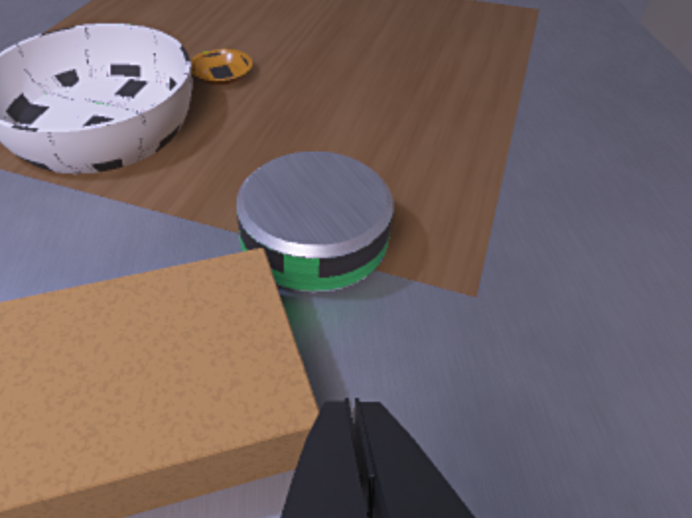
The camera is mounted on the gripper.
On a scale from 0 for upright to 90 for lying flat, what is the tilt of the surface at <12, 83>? about 14 deg
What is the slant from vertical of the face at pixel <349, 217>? about 90 deg
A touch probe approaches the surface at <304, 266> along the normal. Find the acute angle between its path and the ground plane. about 1 deg
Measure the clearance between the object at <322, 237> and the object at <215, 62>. about 135mm
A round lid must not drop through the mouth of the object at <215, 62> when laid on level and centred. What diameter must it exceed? about 46mm
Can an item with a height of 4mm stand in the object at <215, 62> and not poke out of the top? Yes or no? yes
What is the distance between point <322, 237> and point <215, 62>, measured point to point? about 254mm
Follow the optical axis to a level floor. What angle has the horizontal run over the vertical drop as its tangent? about 43 deg
